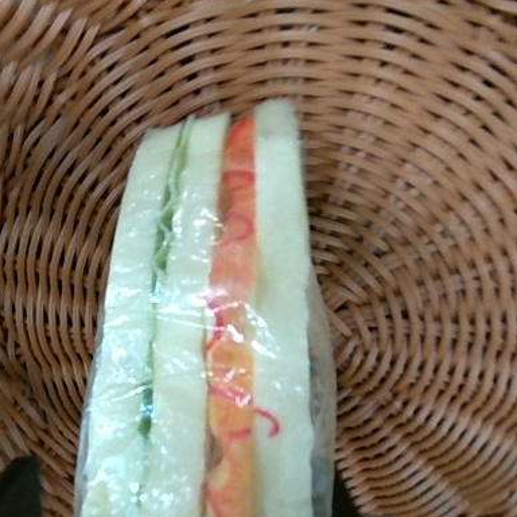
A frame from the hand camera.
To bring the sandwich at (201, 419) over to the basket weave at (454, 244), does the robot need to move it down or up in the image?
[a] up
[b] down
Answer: a
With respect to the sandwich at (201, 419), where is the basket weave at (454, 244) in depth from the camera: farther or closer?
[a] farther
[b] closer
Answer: a
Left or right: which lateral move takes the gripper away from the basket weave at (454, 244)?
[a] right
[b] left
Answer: b
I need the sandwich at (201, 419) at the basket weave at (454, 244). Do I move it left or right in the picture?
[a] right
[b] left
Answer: a
